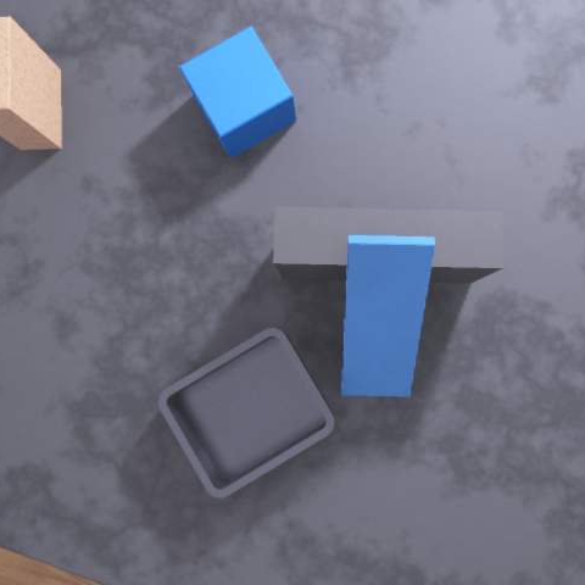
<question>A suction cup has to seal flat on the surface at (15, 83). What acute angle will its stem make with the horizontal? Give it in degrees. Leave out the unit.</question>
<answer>1</answer>
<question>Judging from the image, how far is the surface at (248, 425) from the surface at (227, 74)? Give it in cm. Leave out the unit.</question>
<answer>22.3</answer>
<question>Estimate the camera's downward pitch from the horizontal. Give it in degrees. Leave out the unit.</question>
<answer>85</answer>
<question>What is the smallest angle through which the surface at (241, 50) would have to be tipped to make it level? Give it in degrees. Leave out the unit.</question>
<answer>0</answer>
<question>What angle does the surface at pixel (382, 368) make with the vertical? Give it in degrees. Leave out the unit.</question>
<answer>38</answer>
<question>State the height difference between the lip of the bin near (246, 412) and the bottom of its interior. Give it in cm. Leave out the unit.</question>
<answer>3.0</answer>
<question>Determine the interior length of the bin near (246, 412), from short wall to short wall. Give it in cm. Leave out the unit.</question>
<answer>7.9</answer>
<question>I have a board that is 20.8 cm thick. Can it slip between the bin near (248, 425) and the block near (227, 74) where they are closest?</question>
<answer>No.</answer>
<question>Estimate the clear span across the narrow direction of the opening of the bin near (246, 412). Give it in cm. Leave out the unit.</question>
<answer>6.6</answer>
